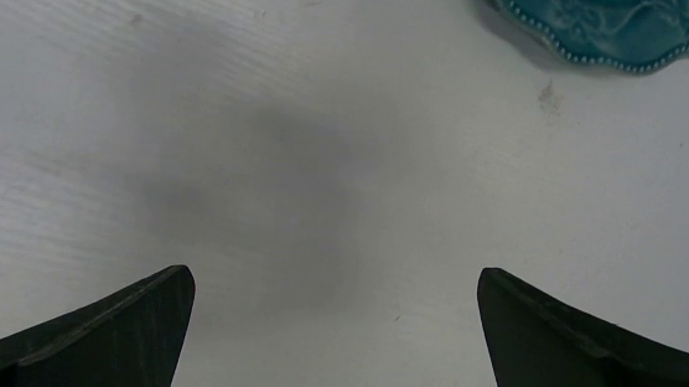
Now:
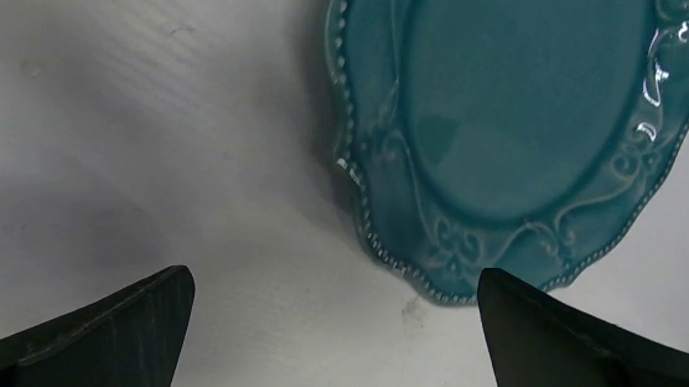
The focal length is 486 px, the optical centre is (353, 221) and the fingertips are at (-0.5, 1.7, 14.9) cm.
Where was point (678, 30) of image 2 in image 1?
out of view
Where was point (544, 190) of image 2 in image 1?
out of view
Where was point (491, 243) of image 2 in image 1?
[611, 17]
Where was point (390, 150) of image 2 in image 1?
out of view
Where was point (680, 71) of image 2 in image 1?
out of view
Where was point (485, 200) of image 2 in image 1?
out of view
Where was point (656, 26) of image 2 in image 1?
out of view
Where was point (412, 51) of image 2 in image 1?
out of view
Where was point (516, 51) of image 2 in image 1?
out of view
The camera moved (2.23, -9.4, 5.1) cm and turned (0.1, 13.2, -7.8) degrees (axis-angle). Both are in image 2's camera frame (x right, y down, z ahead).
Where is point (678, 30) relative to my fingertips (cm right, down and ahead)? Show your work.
Same point in image 1: out of view, so can't triangulate
Depth: about 21.4 cm
Right of the camera: about 14.6 cm
Down from the camera: about -8.6 cm
Offset = (right, down, depth) - fingertips = (14.6, -8.6, 21.4) - (-0.5, 1.7, 14.9) = (15.1, -10.3, 6.5) cm
Between the fingers? no
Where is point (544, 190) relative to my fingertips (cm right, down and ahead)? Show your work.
Same point in image 1: out of view, so can't triangulate
Depth: about 21.9 cm
Right of the camera = (x - centre x) * depth / focal length = (544 - 353) * 21.9 / 486 = 8.6 cm
Down from the camera = (y - centre y) * depth / focal length = (190 - 221) * 21.9 / 486 = -1.4 cm
Offset = (right, down, depth) - fingertips = (8.6, -1.4, 21.9) - (-0.5, 1.7, 14.9) = (9.1, -3.1, 7.0) cm
Between the fingers? no
